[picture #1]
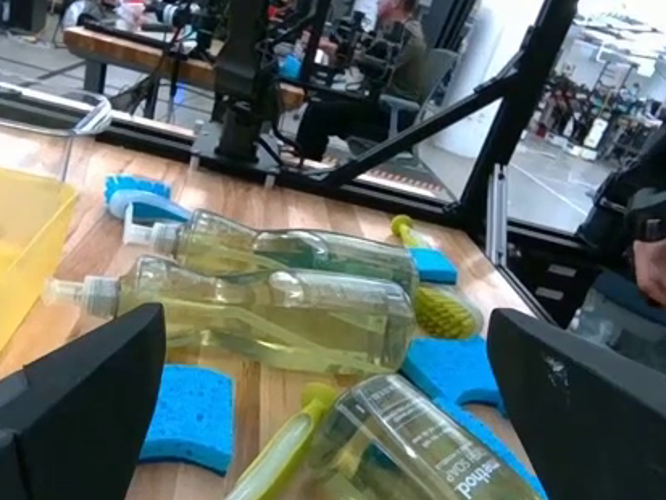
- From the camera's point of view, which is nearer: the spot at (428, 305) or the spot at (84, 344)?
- The spot at (84, 344).
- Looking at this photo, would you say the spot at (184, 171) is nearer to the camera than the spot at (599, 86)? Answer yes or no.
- Yes.
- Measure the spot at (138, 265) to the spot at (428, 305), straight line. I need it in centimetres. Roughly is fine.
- 28 centimeters.
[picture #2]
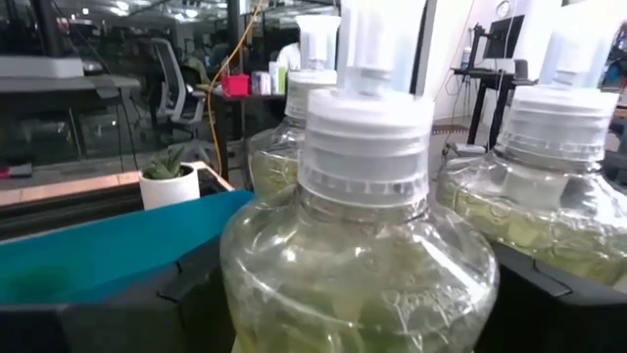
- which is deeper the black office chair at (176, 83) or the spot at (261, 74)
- The black office chair at (176, 83).
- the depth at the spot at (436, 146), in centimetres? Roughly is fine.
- 356 centimeters.
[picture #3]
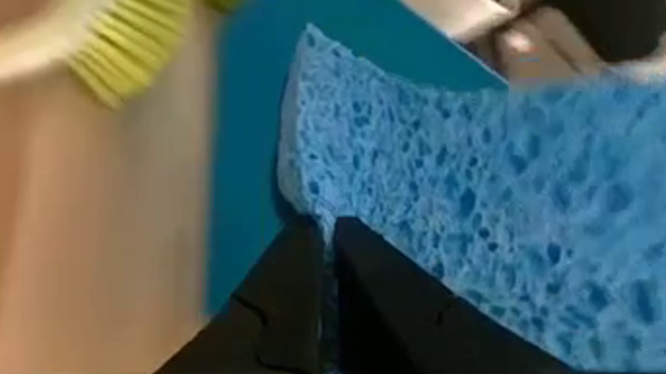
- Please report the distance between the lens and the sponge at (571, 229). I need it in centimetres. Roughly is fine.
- 14 centimeters.
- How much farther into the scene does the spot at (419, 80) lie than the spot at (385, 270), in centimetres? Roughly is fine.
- 30 centimeters.
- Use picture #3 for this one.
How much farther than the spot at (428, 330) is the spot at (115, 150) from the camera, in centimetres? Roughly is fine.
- 17 centimeters.
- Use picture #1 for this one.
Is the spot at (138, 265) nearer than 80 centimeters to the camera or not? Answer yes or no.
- Yes.
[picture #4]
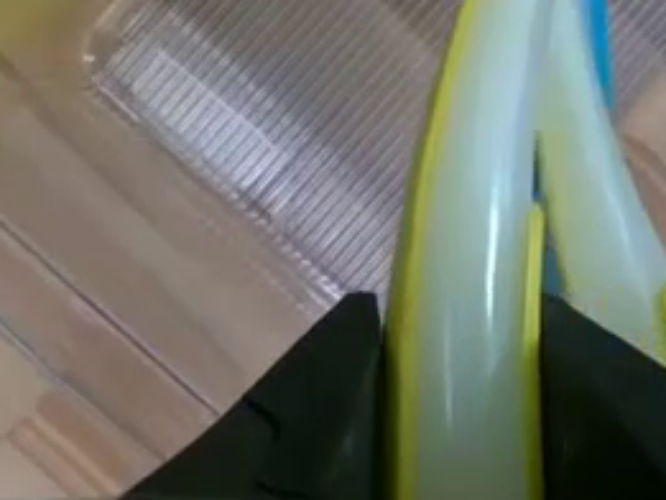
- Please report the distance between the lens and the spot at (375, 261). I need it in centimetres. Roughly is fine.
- 23 centimeters.
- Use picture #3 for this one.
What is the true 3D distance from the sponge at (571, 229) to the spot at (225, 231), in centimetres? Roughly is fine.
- 14 centimeters.
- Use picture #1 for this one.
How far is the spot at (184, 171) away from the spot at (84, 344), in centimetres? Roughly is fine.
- 69 centimeters.
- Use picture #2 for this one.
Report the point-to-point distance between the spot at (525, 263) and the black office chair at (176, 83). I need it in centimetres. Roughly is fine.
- 302 centimeters.
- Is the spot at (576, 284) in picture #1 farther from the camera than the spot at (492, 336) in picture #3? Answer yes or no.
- Yes.
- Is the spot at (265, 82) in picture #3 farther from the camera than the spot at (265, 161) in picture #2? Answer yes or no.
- Yes.
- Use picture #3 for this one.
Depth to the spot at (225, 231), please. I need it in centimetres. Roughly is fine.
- 25 centimeters.
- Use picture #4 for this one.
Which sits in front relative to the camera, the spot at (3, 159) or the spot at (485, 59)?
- The spot at (485, 59).
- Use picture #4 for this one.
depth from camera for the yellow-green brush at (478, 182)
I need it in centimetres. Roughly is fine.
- 9 centimeters.
